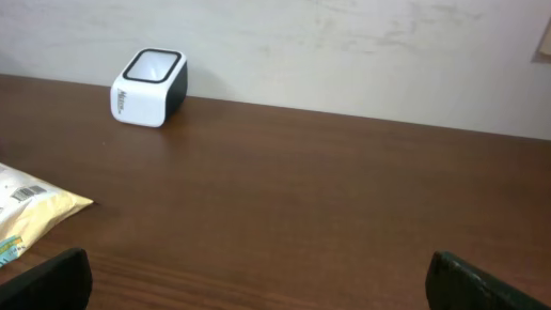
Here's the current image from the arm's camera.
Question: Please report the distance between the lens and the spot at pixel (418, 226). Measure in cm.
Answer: 38.9 cm

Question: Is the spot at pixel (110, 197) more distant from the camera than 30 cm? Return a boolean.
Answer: True

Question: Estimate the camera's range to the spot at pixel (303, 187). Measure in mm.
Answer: 429 mm

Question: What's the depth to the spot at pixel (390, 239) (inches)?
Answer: 14.3 in

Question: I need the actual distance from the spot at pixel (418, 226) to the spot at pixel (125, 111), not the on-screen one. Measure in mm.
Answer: 431 mm

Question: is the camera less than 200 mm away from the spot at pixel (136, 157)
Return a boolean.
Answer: False

